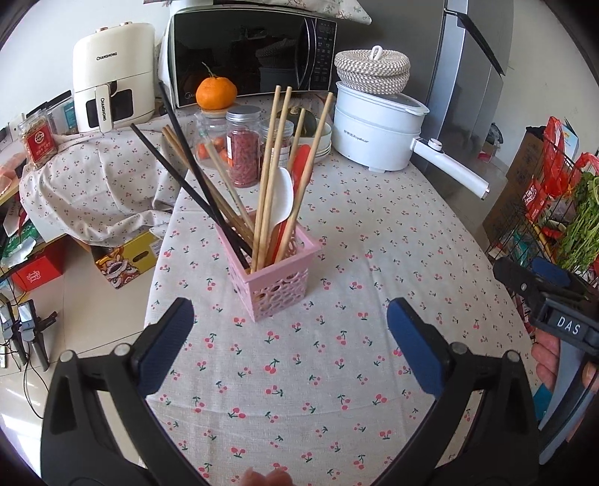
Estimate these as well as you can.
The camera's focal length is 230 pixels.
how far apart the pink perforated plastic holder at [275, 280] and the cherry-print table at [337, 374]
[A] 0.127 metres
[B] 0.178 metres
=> [A] 0.127 metres
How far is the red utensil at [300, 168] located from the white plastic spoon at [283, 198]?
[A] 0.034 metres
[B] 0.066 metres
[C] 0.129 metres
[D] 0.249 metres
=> [A] 0.034 metres
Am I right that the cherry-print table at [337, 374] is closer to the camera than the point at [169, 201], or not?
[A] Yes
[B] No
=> [A] Yes
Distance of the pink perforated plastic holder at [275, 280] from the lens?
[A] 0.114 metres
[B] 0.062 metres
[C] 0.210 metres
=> [C] 0.210 metres
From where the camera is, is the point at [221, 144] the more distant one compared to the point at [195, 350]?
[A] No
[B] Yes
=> [B] Yes
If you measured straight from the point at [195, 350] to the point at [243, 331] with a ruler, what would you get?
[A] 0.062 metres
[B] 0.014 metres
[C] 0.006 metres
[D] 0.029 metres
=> [A] 0.062 metres
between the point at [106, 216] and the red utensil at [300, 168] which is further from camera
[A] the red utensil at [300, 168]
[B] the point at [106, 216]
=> [B] the point at [106, 216]
